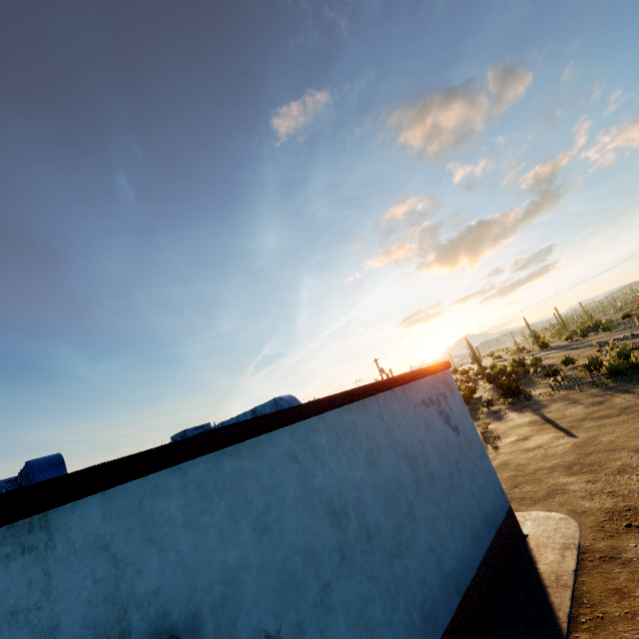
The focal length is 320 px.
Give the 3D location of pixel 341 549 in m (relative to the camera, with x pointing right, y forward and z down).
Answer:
(0.33, 4.76, 3.43)

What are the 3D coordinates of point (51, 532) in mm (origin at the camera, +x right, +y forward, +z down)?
(-2398, 2857, 1906)

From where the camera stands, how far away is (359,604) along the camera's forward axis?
4.58 meters

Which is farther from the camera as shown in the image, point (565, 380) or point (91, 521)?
point (565, 380)

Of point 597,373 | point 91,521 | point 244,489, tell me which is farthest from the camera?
point 597,373

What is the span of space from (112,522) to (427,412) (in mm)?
6872

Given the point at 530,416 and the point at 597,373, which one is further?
the point at 597,373

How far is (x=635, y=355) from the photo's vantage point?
73.8ft

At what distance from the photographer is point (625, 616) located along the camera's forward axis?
5496 mm

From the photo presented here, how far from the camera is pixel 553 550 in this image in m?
7.73

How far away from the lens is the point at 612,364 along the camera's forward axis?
23.6m

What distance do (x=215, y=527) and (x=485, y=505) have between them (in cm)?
727

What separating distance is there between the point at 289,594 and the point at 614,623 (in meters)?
5.87

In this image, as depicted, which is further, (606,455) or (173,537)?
(606,455)

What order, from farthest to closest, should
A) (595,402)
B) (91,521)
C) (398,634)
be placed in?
(595,402) > (398,634) > (91,521)

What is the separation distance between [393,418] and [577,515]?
6646 mm

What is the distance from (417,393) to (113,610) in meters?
6.87

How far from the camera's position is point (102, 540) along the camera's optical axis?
3.06 meters

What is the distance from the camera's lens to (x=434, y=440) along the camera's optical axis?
7.75m

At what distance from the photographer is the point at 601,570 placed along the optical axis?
6668 millimetres

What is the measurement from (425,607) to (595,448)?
11.8 meters

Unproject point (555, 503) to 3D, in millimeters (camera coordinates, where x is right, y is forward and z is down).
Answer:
(7258, 9820, 5662)

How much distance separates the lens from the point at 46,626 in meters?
2.62
